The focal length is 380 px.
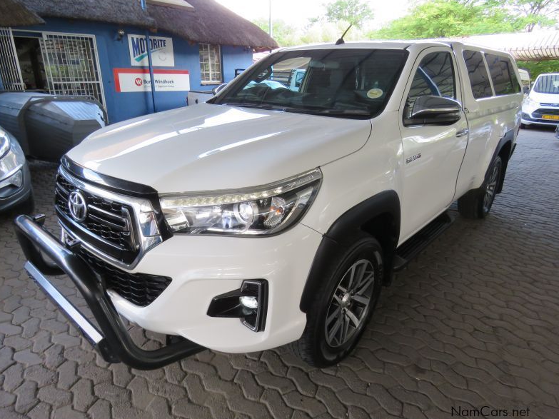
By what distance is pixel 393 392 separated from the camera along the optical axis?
2.27 meters

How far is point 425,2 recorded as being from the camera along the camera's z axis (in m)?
27.4

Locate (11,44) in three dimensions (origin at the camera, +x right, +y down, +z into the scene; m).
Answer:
(-6.26, -3.85, 8.81)

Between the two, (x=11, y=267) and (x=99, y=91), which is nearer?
(x=11, y=267)

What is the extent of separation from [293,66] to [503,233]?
10.8 feet

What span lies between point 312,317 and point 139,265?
90 centimetres

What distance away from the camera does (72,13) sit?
9.66 m

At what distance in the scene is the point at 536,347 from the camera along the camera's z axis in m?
2.69

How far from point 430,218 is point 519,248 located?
1.68 metres

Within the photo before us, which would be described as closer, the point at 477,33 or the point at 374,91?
the point at 374,91

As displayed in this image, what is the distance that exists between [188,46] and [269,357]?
1308cm

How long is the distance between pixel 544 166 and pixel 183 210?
30.4 ft

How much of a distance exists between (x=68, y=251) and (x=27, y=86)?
35.8 feet

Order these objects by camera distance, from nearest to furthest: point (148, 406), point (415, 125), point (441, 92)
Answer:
1. point (148, 406)
2. point (415, 125)
3. point (441, 92)

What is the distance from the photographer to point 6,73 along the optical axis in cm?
913

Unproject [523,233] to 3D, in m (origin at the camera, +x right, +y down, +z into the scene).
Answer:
(2.99, 0.30, 4.63)

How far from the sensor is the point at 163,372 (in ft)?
7.83

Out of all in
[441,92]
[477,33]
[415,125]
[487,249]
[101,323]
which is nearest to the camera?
[101,323]

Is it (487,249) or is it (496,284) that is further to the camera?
(487,249)

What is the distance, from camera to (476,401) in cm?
222

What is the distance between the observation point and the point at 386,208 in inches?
92.2

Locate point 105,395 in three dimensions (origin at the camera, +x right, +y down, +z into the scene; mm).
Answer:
(-1019, 1090, 2207)

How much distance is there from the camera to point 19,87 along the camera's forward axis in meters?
9.24
